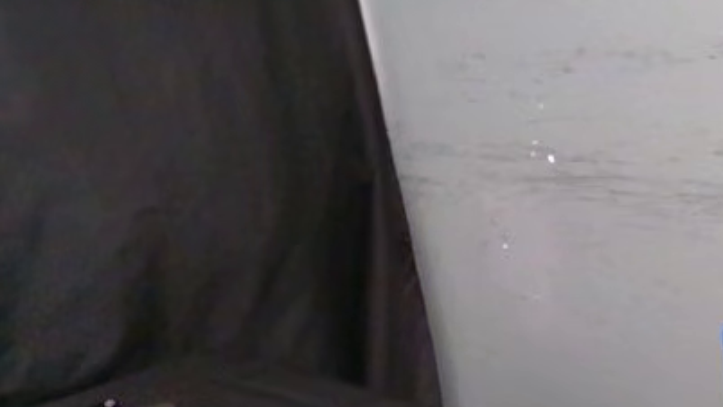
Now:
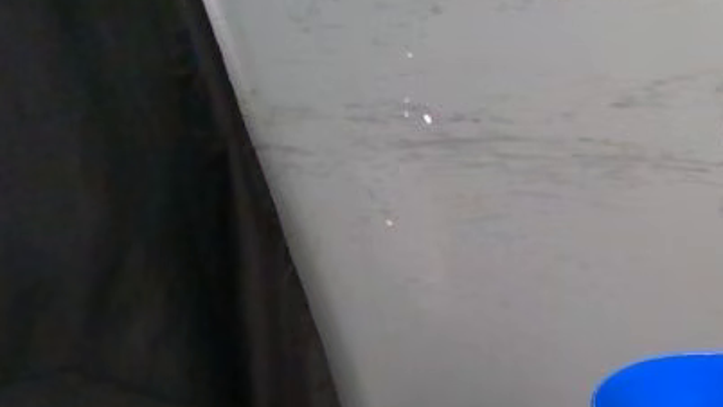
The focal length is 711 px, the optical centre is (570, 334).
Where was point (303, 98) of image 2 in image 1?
[442, 137]
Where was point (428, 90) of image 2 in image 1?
[554, 135]
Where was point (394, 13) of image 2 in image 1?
[532, 70]
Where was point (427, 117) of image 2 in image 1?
[550, 157]
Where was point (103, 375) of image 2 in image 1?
[257, 356]
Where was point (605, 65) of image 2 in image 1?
[710, 120]
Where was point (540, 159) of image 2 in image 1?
[646, 196]
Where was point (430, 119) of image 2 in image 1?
[553, 159]
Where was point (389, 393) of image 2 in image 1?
[485, 401]
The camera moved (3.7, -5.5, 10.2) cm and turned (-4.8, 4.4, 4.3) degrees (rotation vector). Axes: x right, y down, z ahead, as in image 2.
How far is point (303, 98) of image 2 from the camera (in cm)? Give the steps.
In image 1: (442, 137)
Lens distortion: small
Without the rotation = (442, 137) rotated by (4.8, -4.4, -4.3) degrees = (363, 80)
Disparity in x = 363 − 303 = 60 px
Pixels from centre = 363 − 570 = -207 px
Depth = (focal length × move right − pixels from centre × move ahead) ÷ disparity = (711 × 3.7 − (-207) × 10.2) ÷ 60 = (2630.7 − (-2111.4)) ÷ 60 = 4742.1 ÷ 60 = 79.0 cm
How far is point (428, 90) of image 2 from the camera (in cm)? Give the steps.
In image 1: (554, 135)
Lens distortion: small
Without the rotation = (554, 135) rotated by (4.8, -4.4, -4.3) degrees = (480, 72)
Disparity in x = 480 − 428 = 52 px
Pixels from centre = 480 − 570 = -90 px
Depth = (focal length × move right − pixels from centre × move ahead) ÷ disparity = (711 × 3.7 − (-90) × 10.2) ÷ 52 = (2630.7 − (-918)) ÷ 52 = 3548.7 ÷ 52 = 68.2 cm
